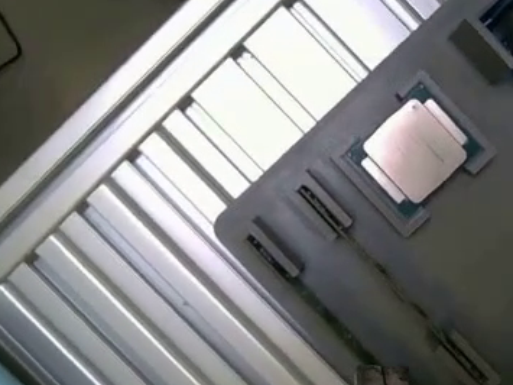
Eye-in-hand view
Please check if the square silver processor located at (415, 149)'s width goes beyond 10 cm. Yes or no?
no
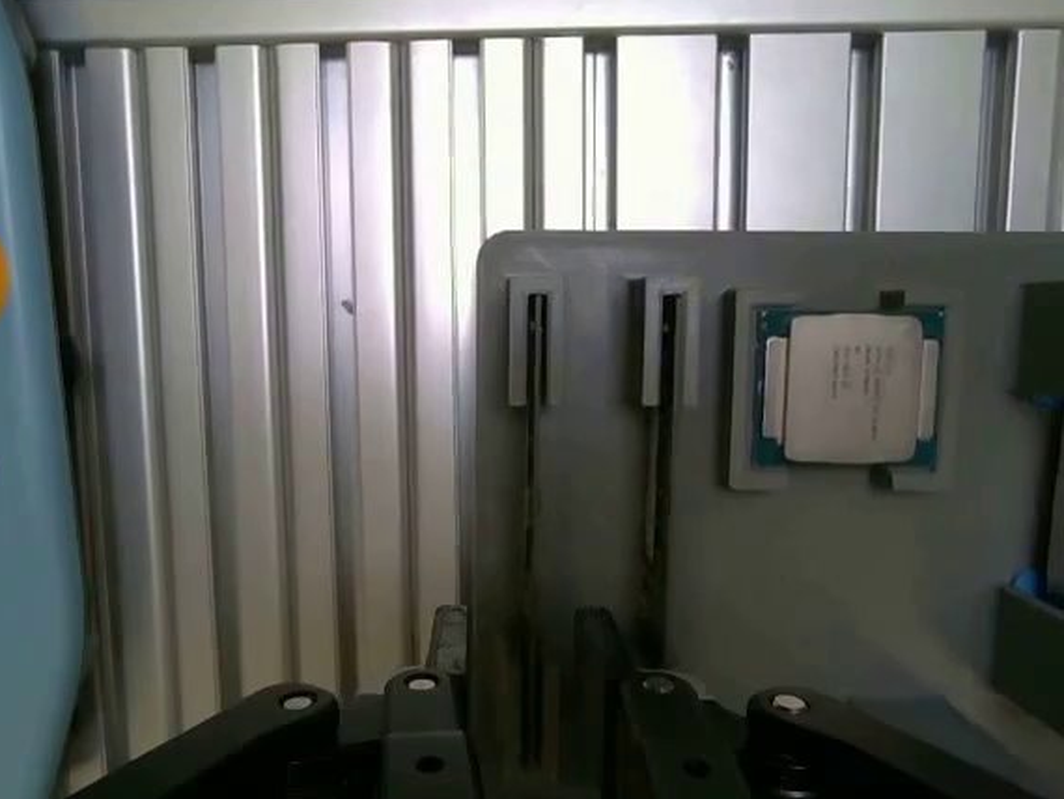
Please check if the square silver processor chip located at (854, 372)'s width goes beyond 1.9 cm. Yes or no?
yes
